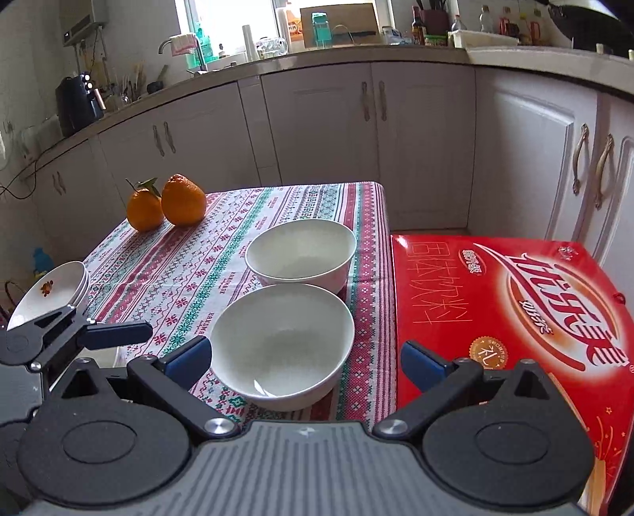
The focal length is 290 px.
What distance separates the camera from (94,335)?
0.160 metres

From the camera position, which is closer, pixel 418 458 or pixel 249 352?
pixel 418 458

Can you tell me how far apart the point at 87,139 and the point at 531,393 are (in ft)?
5.341

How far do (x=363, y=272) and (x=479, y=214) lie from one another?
2.972 feet

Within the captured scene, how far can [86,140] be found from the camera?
1027mm

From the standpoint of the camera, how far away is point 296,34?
1.077 m

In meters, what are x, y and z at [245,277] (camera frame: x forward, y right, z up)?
(0.355, -0.074, -0.006)

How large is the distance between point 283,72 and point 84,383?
1.058m

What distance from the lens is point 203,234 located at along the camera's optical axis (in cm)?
45.9

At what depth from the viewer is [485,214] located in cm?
90.9

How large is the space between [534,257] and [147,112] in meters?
1.322

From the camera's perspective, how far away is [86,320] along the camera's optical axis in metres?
0.168

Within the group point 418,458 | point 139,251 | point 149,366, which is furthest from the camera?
point 139,251

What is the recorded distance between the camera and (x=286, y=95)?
900 mm

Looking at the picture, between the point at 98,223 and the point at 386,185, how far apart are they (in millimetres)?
1511

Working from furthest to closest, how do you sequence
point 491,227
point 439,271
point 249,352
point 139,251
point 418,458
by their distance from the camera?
point 491,227 > point 139,251 > point 439,271 > point 249,352 > point 418,458

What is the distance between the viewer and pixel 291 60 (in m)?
0.790

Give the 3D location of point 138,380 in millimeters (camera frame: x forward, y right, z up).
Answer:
(76, -52, -33)

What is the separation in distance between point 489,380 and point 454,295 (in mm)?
240

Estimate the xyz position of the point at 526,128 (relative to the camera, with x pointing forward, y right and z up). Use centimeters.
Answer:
(52.4, 55.5, 36.3)

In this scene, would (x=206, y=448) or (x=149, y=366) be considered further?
(x=149, y=366)

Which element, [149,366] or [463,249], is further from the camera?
[463,249]

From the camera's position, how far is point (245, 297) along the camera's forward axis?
24.6cm
